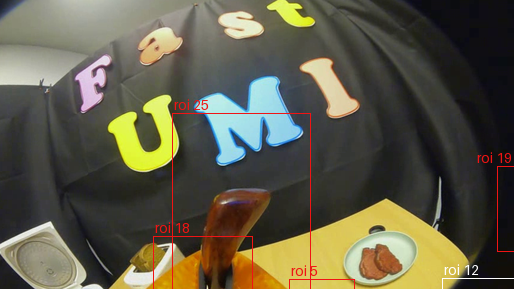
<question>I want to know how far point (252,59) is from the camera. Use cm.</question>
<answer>76.4</answer>
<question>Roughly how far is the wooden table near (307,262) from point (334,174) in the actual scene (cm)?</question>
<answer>40.5</answer>
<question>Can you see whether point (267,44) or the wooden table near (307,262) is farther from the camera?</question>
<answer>point (267,44)</answer>
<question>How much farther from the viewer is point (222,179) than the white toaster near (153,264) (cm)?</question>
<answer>36.4</answer>
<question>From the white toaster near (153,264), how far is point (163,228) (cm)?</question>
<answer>36.1</answer>
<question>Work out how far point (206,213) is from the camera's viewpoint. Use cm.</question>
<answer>70.6</answer>
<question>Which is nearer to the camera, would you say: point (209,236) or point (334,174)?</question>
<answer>point (209,236)</answer>
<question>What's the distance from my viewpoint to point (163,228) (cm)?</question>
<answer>68.6</answer>
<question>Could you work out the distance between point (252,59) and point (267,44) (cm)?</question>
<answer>12.5</answer>
